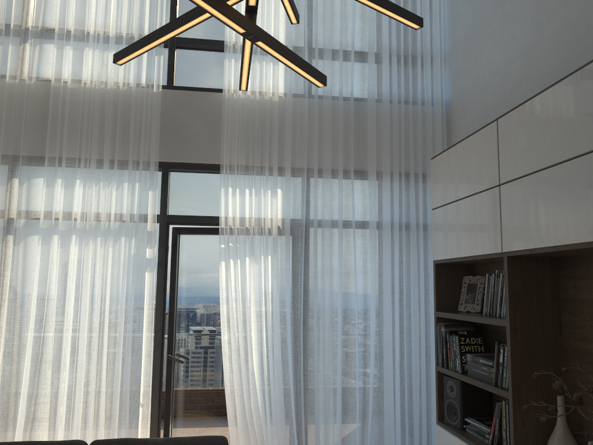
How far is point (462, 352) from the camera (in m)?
3.515
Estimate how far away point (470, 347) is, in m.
3.442
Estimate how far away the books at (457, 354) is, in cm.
365.5
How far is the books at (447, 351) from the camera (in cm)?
374.7
